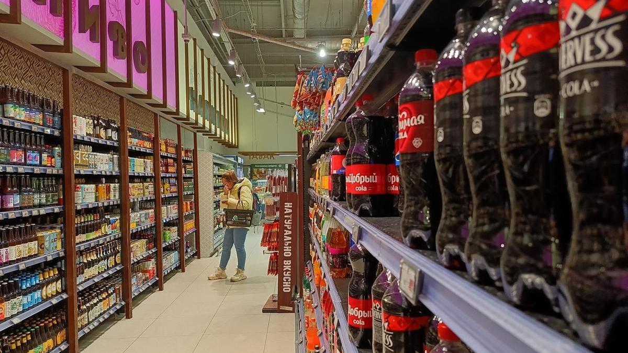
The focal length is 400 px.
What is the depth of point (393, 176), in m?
1.32
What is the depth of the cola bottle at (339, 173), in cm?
193.7
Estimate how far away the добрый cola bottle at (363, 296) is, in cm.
139.7
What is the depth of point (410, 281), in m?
0.68
